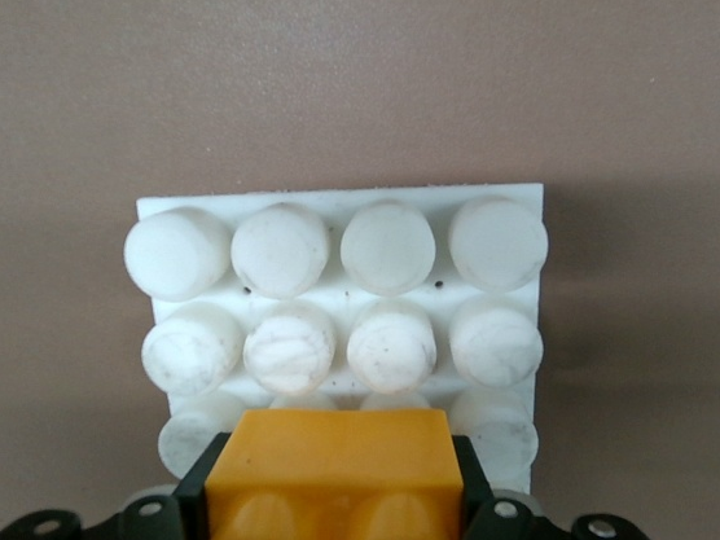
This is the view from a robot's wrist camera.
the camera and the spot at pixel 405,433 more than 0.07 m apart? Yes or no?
Yes.

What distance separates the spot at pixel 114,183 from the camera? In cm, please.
16.6

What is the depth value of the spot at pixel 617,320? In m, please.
0.167

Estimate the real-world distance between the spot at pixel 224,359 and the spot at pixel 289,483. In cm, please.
5.1

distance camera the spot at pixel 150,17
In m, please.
0.151

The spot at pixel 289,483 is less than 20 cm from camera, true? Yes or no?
Yes.

